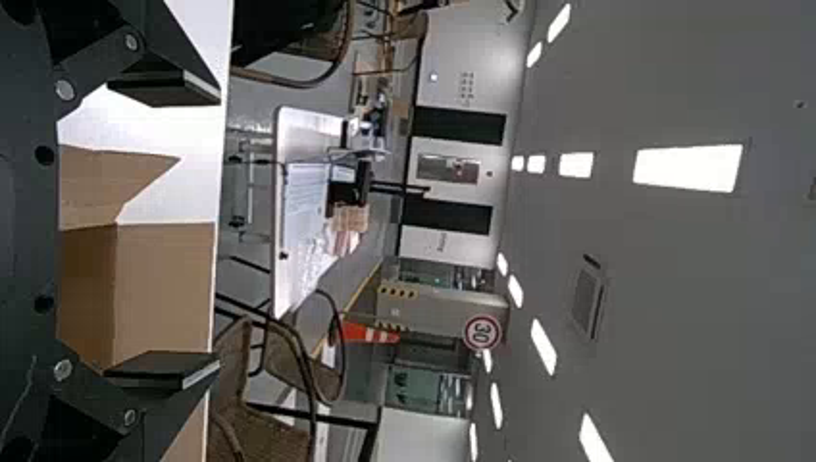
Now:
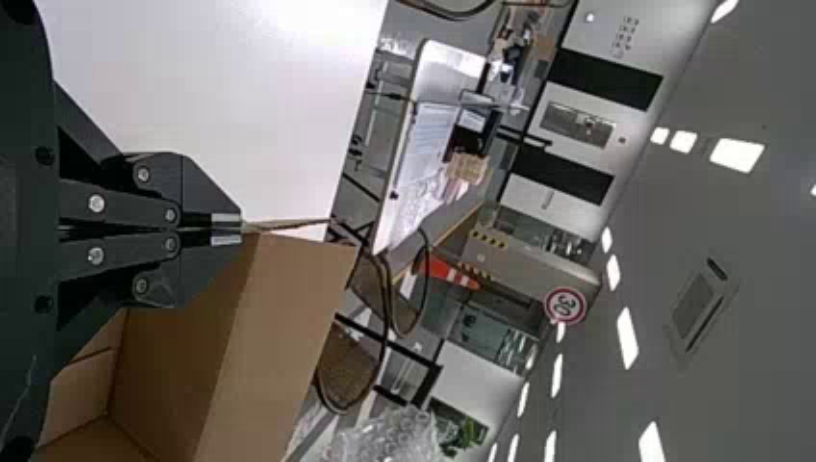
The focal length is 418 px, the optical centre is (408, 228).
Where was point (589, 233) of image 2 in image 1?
[486, 262]
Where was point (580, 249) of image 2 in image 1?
[483, 279]
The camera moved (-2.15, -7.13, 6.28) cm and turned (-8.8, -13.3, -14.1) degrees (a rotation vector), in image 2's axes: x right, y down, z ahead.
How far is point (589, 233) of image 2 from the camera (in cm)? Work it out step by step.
In image 1: (486, 262)
Lens distortion: small
With the camera's turn undone = (486, 262) rotated by (8.8, 13.3, 14.1) degrees = (588, 230)
Parallax in y = 230 - 233 = -3 px, too small to triangulate
Estimated depth ≈ 867.2 cm
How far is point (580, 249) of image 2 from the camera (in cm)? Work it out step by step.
In image 1: (483, 279)
Lens distortion: small
With the camera's turn undone = (483, 279) rotated by (8.8, 13.3, 14.1) degrees = (579, 246)
Parallax in y = 246 - 249 = -3 px, too small to triangulate
Estimated depth ≈ 876.4 cm
